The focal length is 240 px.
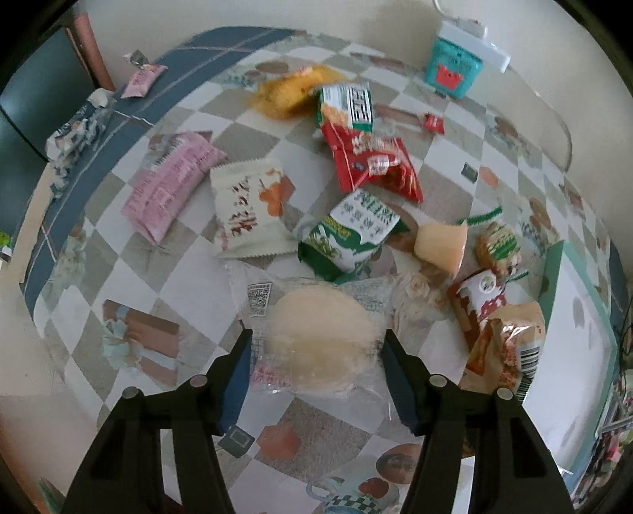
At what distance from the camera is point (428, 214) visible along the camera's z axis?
0.194 m

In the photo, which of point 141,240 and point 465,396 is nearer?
point 465,396

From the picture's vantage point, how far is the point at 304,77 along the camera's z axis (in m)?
0.189

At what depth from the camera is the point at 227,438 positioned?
13.6 cm

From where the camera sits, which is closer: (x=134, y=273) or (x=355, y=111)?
(x=134, y=273)

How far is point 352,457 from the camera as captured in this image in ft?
0.448

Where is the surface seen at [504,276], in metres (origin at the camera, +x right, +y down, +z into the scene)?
(0.162, 0.005, 0.163)

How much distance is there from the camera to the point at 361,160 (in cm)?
16.5

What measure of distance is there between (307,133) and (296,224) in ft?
0.349

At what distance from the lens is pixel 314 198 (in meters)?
0.192

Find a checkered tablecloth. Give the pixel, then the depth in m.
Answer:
(186, 285), 0.167 m

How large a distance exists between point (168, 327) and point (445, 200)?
0.863ft

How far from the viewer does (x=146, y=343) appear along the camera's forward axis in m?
0.151

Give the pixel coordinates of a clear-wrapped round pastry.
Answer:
(321, 336)

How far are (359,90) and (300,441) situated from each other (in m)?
0.305

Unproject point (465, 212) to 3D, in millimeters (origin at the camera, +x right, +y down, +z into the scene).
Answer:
(145, -57, 197)

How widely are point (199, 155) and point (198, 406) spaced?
0.643ft

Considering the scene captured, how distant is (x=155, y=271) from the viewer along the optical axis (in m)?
0.168
